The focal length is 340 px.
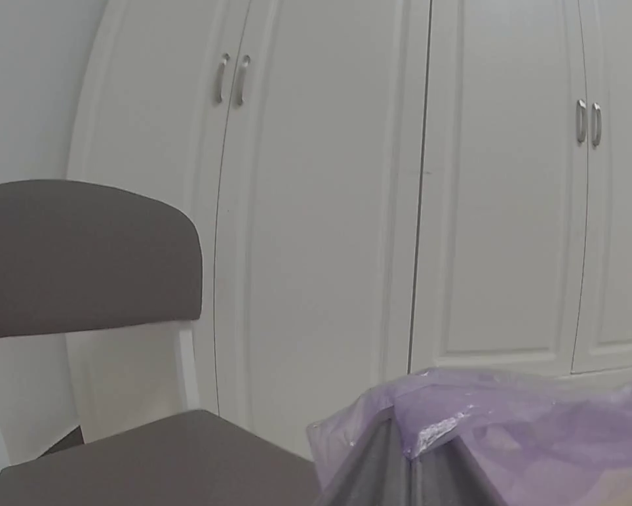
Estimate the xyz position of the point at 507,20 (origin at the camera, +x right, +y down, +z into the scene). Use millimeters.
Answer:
(409, -541, 591)

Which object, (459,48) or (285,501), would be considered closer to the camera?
(285,501)

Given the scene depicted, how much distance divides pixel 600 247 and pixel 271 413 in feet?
2.717

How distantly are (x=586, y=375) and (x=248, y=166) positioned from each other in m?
0.898

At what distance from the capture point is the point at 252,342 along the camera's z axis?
0.695 meters

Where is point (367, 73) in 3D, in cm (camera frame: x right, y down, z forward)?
(9.1, -36.4, 63.6)

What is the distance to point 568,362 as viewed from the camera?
2.043ft

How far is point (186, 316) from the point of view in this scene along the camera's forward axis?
58.9cm

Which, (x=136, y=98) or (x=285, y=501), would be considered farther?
(x=136, y=98)

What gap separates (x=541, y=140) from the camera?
60.1 cm

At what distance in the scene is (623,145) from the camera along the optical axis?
1.880ft

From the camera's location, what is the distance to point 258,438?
0.499m

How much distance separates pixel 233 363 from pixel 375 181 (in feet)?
1.535

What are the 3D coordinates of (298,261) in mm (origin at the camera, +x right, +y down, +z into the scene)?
(-34, 16, 673)

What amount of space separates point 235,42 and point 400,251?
0.562 metres

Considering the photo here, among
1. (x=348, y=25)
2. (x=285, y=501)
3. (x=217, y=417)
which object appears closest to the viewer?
(x=285, y=501)

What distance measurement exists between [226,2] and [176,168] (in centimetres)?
38.4

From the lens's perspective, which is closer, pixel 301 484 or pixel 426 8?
pixel 301 484

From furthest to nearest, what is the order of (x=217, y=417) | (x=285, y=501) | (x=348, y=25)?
(x=348, y=25)
(x=217, y=417)
(x=285, y=501)

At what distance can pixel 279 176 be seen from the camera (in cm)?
66.8

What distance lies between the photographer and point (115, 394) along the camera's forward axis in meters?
0.736

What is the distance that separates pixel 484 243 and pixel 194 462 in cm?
62.8

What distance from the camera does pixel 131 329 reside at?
0.714 meters
